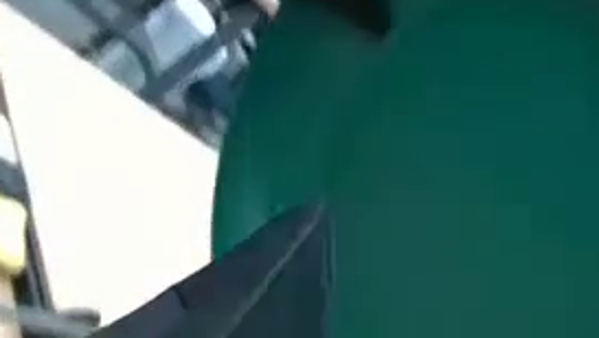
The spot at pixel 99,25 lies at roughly 340 centimeters from the camera.
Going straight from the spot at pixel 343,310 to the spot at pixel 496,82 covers 12 centimeters.
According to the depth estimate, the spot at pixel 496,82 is 29 centimeters from the camera.
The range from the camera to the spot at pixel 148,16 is 352 centimeters.
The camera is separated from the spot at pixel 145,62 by 343 centimeters.
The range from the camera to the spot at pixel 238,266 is 8 centimeters.
